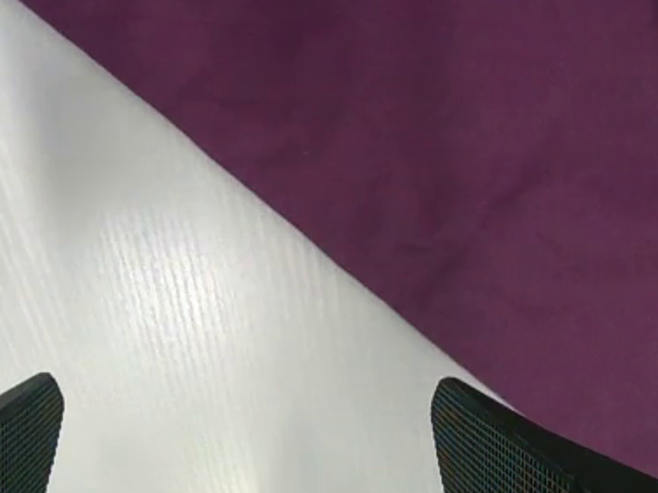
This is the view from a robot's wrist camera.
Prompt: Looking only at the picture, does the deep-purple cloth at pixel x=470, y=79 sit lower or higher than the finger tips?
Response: higher

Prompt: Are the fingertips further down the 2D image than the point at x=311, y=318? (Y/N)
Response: Y

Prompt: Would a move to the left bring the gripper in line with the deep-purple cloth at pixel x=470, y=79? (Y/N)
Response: N

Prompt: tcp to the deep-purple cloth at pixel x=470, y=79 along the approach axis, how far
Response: 5.2 inches

